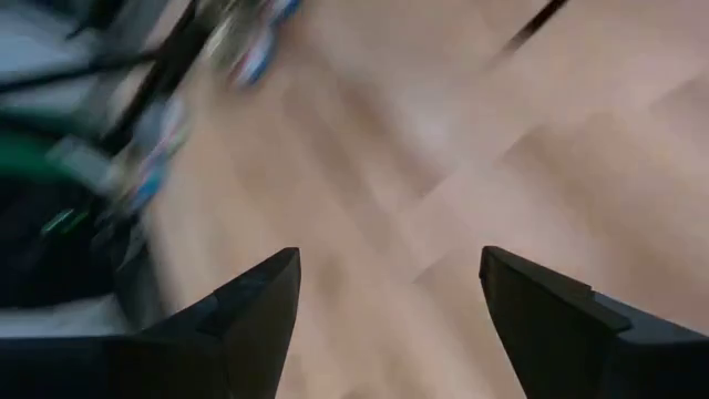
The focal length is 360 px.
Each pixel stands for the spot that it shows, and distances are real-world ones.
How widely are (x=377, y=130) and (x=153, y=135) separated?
0.389 metres

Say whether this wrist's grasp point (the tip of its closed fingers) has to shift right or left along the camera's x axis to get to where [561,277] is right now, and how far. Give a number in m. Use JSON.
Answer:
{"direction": "right", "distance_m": 0.034}

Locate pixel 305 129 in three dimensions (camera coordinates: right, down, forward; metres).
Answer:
(-0.065, -0.082, 0.414)

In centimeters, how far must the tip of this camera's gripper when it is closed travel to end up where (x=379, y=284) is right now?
22.8

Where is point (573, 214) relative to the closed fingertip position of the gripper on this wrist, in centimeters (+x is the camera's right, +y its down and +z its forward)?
(13.9, -0.8, 14.3)

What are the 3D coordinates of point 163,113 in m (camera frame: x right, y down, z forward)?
(-0.302, -0.132, 0.542)

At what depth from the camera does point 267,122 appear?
1.484 ft

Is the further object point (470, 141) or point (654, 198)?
point (470, 141)

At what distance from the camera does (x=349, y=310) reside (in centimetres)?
34.3

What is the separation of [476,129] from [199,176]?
39.9cm

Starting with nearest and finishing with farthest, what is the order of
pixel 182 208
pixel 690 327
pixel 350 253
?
1. pixel 690 327
2. pixel 350 253
3. pixel 182 208

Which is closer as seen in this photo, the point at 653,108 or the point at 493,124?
the point at 653,108

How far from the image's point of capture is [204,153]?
52.2 cm

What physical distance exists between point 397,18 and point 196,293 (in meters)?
0.422

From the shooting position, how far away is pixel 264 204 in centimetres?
43.3

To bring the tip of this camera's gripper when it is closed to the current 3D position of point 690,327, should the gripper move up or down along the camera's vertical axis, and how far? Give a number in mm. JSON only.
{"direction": "down", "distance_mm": 57}

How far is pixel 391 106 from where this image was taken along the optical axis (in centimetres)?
35.1

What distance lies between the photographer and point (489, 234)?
0.282 m

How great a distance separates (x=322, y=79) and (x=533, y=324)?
14.94 inches

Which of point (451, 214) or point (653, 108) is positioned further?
point (451, 214)

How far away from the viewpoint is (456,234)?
0.972ft

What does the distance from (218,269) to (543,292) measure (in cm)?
45.3

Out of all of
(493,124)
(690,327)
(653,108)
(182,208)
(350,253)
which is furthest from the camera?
(182,208)

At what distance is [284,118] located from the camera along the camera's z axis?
436mm

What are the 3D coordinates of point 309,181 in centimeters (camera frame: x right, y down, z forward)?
(-5.8, -2.1, 39.7)

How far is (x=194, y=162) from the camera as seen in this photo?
1.750ft

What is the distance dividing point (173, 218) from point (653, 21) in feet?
1.938
